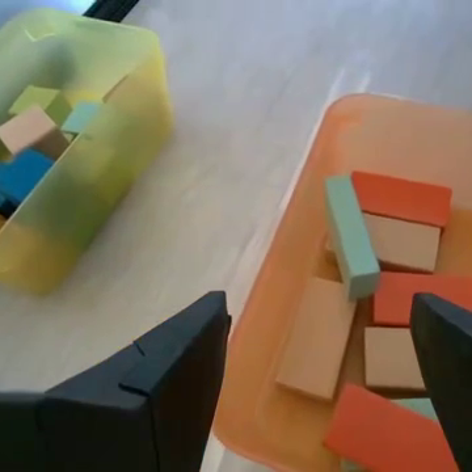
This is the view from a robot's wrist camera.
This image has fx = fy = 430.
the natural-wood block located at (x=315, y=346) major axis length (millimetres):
59
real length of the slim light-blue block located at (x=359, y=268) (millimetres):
64
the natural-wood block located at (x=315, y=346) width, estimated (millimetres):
28
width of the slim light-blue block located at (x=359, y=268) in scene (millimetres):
18
